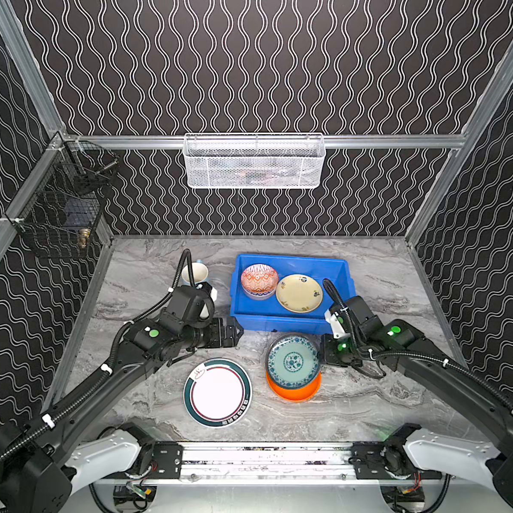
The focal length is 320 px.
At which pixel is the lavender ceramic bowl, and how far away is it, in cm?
(254, 296), 97.8 cm
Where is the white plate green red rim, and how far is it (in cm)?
(217, 392), 85.0 cm
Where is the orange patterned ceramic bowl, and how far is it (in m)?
(257, 279), 1.046 m
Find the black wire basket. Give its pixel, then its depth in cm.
(65, 210), 92.4 cm
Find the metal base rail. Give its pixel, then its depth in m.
(190, 463), 0.771 m
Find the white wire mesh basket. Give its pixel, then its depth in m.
(267, 156), 0.608 m
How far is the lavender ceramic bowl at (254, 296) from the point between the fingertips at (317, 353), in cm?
26.4
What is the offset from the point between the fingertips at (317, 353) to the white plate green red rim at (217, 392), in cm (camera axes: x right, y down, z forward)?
-25.7, 11.3, 4.0
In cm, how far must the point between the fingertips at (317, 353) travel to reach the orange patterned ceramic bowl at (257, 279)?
33.0
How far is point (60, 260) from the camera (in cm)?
96.3
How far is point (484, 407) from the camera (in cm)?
44.8
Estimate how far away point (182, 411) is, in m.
0.83
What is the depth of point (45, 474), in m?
0.38
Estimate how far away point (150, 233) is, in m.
1.26
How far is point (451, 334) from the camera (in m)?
1.03
